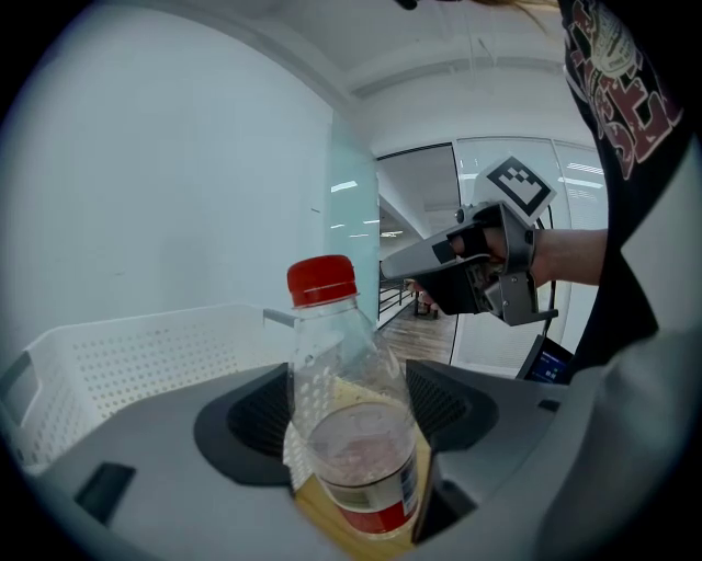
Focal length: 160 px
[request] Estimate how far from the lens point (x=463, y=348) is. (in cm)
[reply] approx. 138.1 cm
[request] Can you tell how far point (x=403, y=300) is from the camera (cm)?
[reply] approx. 407.8 cm
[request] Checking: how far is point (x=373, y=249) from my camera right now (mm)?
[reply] approx. 1766 mm
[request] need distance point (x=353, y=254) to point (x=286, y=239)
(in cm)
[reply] approx. 67.5 cm
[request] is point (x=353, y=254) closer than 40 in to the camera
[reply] no
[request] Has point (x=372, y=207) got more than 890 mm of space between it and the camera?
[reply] yes
